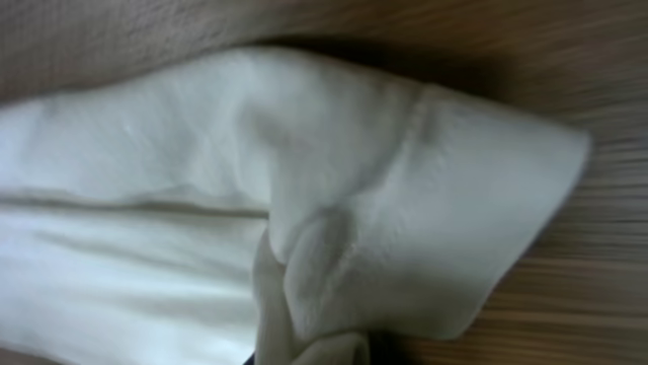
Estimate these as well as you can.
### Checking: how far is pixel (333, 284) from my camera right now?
9.2 cm

